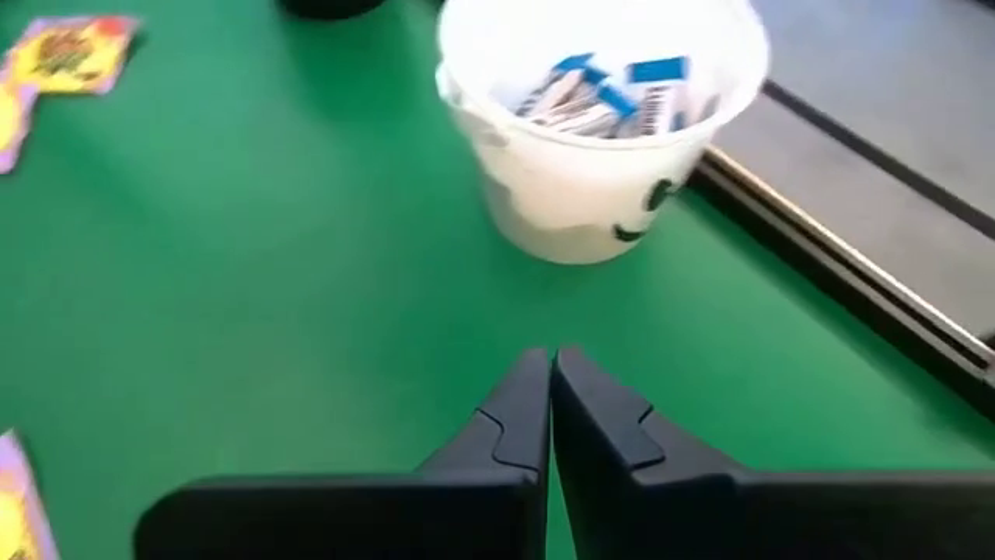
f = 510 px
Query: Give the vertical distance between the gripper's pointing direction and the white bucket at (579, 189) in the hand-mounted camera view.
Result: 15 millimetres up.
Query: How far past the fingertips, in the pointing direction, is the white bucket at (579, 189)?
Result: 128 millimetres.
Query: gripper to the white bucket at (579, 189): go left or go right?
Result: Right.
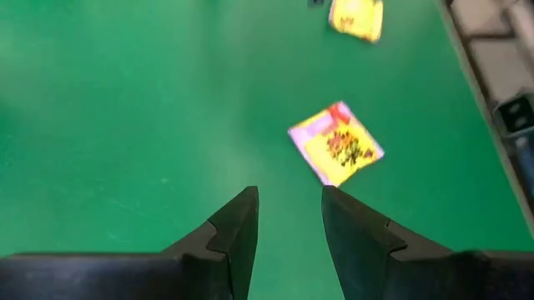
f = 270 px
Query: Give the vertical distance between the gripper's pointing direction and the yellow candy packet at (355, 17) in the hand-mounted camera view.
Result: 105 millimetres up.
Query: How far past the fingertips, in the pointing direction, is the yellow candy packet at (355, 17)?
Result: 319 millimetres.
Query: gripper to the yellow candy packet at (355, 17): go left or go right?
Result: Right.
